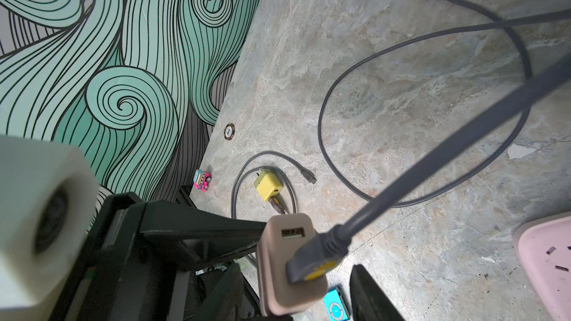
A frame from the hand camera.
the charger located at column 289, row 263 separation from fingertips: 0.6 centimetres
